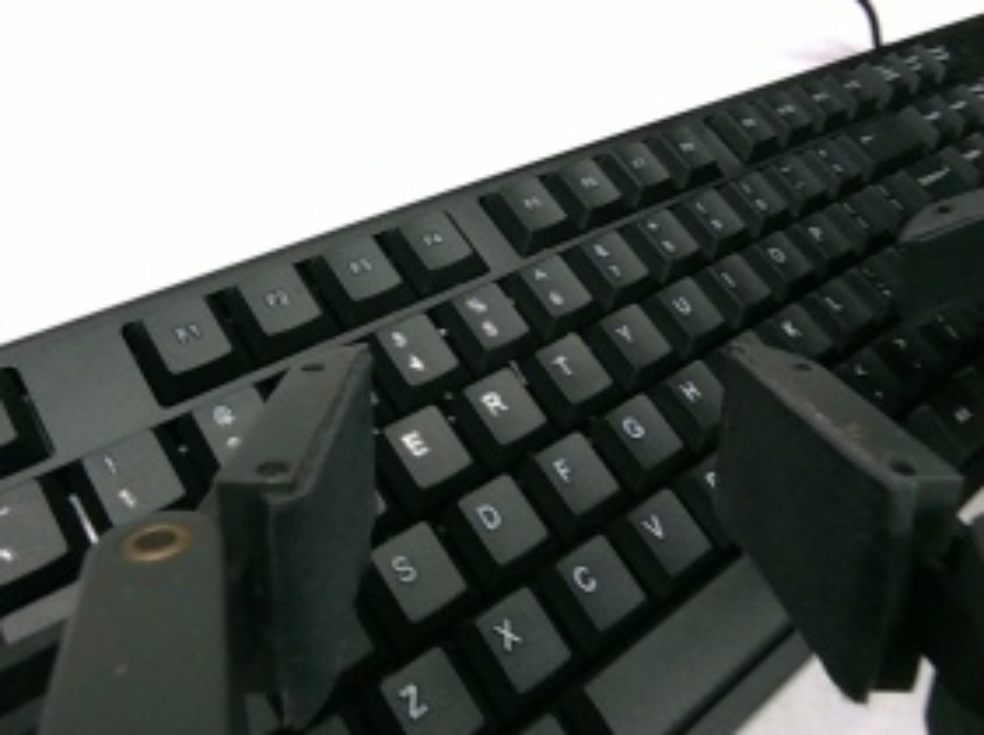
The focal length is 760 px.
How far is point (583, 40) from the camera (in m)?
0.264
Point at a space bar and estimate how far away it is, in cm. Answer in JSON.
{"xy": [632, 708], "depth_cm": 12.8}
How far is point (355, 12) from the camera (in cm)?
23.9
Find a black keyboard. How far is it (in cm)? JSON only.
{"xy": [583, 642], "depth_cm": 13.3}
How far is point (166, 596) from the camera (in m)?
0.060
